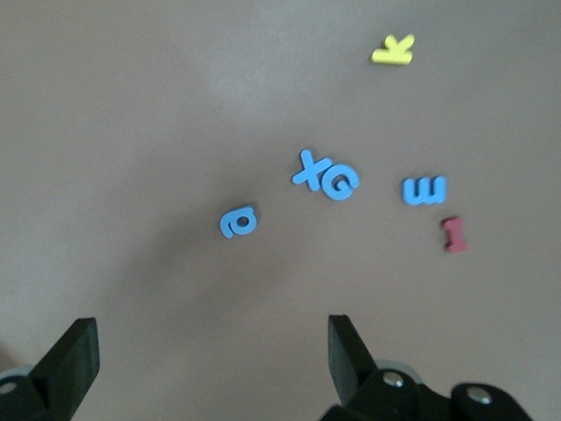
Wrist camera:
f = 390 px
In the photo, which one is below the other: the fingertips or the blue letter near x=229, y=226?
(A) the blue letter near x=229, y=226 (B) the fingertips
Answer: B
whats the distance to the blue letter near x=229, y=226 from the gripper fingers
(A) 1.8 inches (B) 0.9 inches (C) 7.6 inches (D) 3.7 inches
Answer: C
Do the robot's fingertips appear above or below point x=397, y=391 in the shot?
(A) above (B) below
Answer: A
